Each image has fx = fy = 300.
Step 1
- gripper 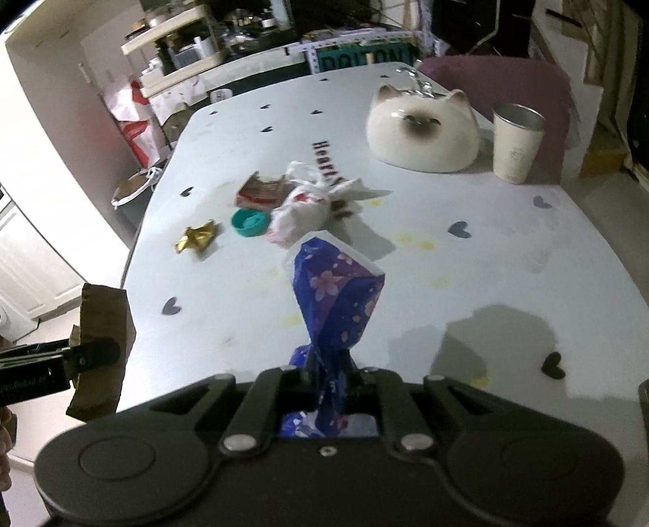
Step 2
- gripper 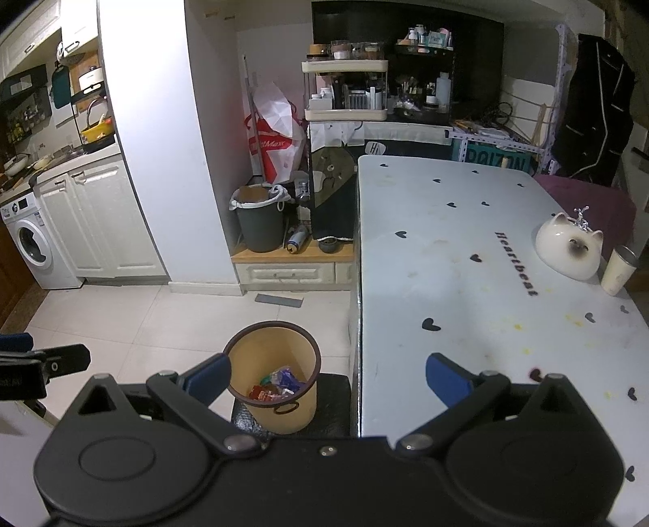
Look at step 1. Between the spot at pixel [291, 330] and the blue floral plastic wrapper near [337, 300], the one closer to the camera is the blue floral plastic wrapper near [337, 300].
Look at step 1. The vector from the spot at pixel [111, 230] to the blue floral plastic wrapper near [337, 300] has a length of 140 cm.
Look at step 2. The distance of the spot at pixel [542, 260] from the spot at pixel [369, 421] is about 54 cm.
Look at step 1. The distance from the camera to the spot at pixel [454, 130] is 35 cm.
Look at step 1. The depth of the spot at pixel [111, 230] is 109 cm.
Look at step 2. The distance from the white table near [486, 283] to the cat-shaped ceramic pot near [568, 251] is 23 cm.
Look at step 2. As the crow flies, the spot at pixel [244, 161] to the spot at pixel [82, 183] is 94 cm.
